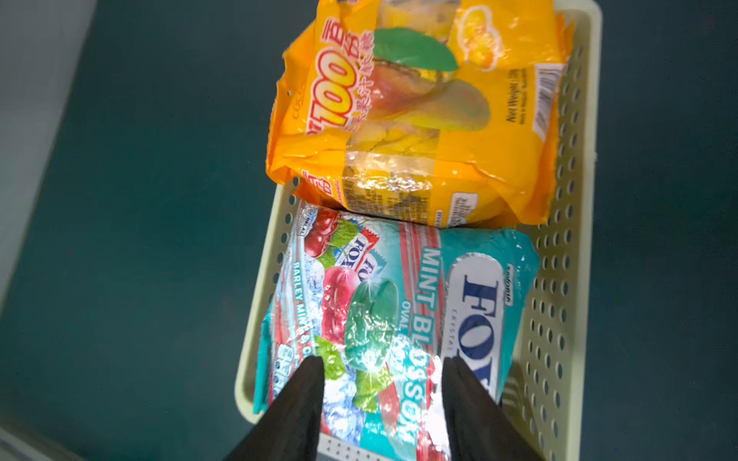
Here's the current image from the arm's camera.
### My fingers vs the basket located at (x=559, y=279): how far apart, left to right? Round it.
Right 12 cm.

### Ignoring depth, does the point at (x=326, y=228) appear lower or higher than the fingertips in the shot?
Higher.

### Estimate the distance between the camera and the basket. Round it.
Approx. 17 cm.

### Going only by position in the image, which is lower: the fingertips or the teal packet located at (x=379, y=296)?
The fingertips.

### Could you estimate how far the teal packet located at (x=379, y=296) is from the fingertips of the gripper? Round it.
Approx. 5 cm.

